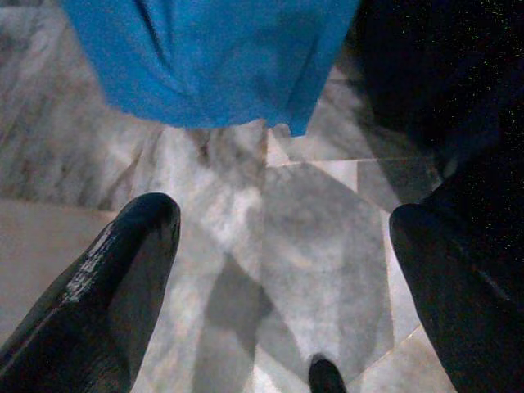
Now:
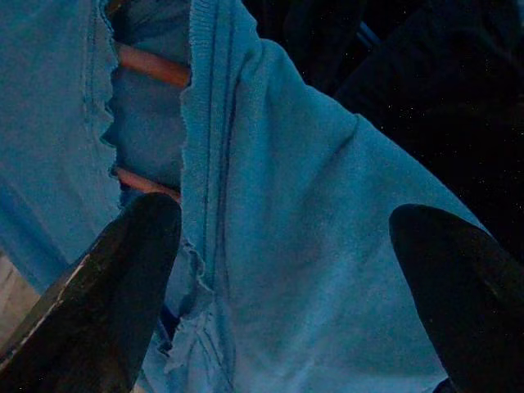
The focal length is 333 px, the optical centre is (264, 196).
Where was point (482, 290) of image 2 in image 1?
on the gripper
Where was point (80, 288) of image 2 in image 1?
on the gripper
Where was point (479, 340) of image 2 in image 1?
on the gripper
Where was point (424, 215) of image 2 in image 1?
on the gripper
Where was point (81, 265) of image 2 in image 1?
on the gripper
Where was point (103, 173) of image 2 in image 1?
out of view
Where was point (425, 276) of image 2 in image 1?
on the gripper
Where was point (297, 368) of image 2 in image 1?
out of view
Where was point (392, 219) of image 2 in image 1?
on the gripper
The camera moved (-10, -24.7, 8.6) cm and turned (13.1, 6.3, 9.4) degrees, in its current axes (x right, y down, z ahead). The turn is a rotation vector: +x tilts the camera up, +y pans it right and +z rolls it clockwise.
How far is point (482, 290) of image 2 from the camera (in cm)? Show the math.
In image 1: it moves with the camera, so can't triangulate
Depth by eye ~ 6.4 cm
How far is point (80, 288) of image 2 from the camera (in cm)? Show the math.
In image 1: it moves with the camera, so can't triangulate
Depth by eye ~ 5.8 cm
